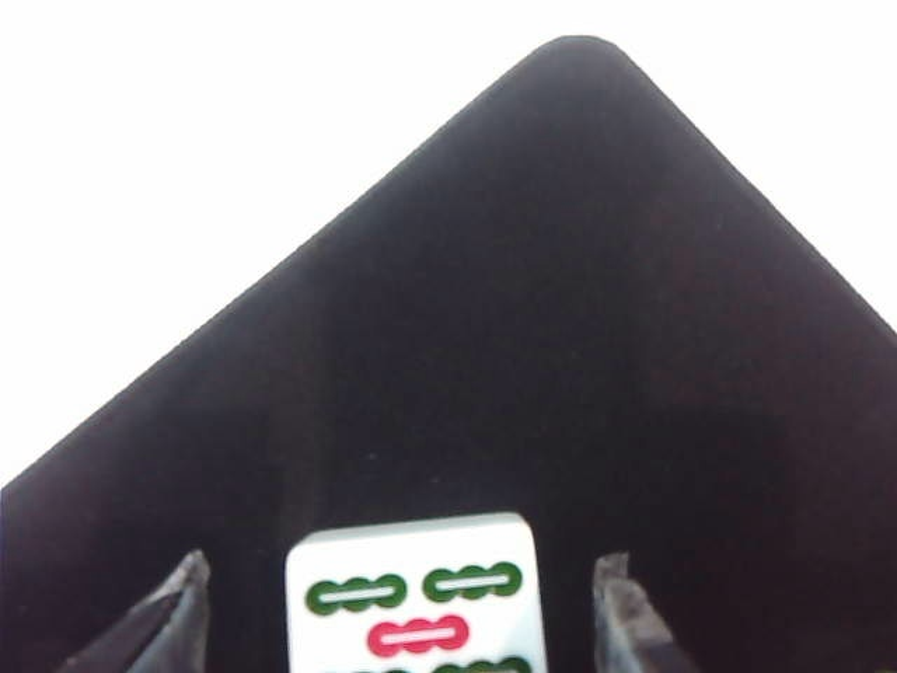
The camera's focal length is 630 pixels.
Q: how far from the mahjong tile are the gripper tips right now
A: 1.8 centimetres
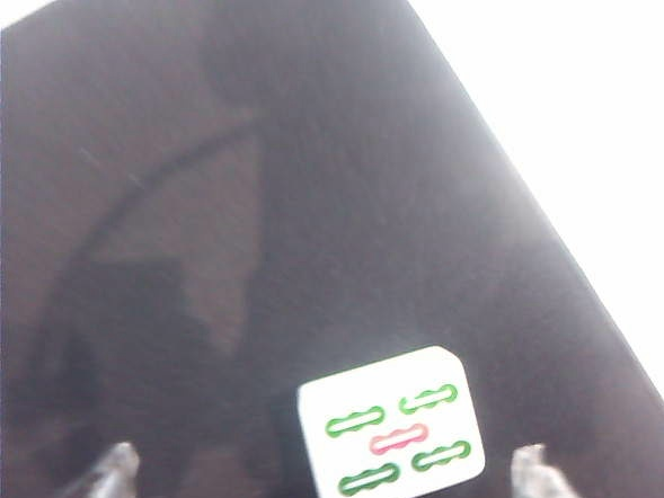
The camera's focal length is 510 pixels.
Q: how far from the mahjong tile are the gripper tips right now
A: 4.3 centimetres
